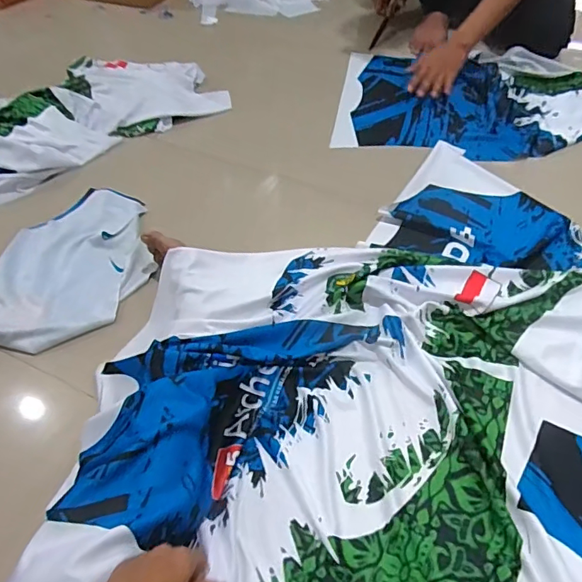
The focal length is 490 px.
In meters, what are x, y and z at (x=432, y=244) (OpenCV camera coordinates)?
(0.269, -0.087, 0.925)

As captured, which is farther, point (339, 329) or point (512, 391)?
point (339, 329)

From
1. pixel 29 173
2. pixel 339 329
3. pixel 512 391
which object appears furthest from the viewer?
pixel 29 173

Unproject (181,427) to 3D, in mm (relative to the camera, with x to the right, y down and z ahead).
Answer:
(-141, 177, 618)

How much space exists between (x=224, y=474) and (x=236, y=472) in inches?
0.62

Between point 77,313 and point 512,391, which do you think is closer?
point 512,391

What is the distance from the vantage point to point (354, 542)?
0.56 metres

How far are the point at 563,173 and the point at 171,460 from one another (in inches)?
41.22

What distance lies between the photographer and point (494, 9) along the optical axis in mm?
1416

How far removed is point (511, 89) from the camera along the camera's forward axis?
1325mm

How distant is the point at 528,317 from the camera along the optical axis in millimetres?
754

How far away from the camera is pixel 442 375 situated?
0.70m

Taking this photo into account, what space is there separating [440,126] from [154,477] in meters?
1.09

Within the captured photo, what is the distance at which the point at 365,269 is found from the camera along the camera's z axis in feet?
2.77

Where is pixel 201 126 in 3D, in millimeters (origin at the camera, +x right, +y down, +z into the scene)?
(-284, -518, 1603)

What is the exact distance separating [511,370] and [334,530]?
35.6 centimetres

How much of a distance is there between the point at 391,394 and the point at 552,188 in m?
0.71

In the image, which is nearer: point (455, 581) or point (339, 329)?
point (455, 581)

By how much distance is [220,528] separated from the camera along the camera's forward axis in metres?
0.57

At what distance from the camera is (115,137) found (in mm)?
1365

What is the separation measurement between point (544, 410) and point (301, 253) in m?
0.47

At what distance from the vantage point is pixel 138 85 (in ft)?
4.92

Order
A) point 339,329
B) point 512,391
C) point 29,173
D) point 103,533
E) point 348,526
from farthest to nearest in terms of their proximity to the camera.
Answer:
point 29,173 > point 339,329 > point 512,391 > point 348,526 > point 103,533
